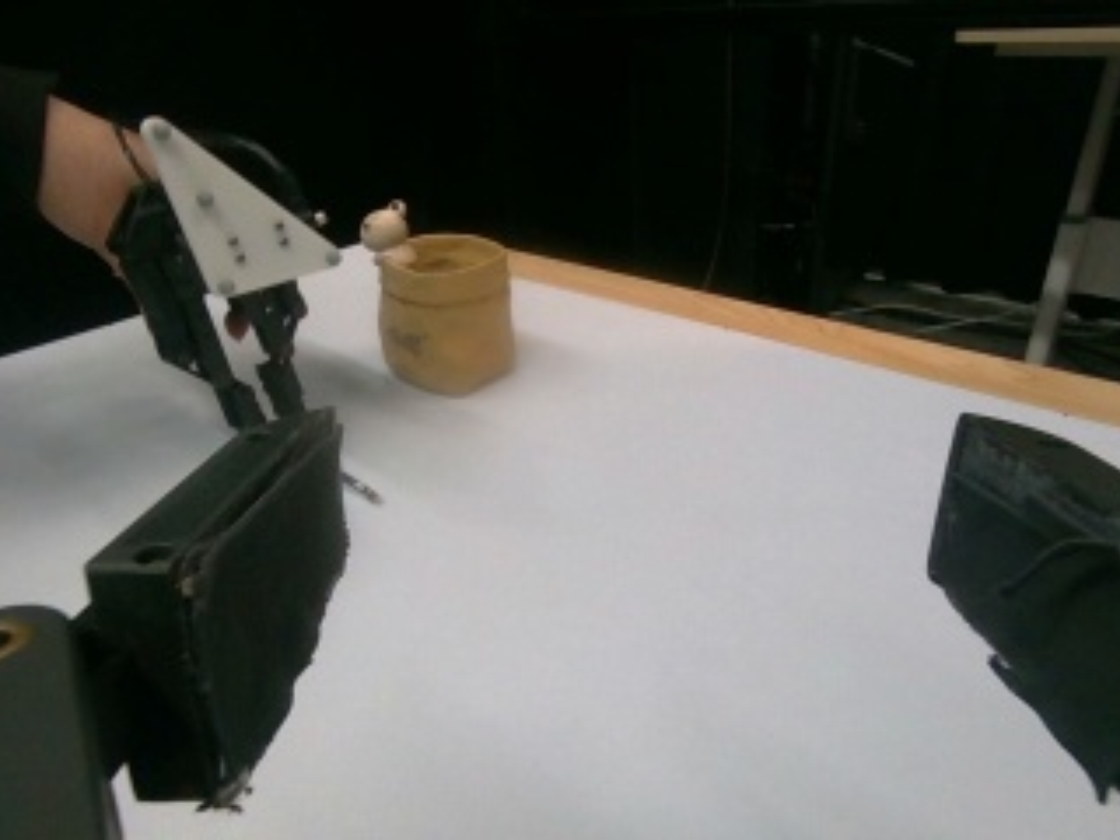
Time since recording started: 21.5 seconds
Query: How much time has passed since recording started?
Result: 21.5 seconds have passed since recording started.
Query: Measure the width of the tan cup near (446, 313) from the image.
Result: 7.6 centimetres.
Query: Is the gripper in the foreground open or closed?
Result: The gripper is open, with a wide gap between its jaws.
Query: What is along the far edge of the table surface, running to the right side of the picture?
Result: A strip of light brown wood
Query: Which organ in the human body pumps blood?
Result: The heart
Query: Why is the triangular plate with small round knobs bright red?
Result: It isn't red; it's white.
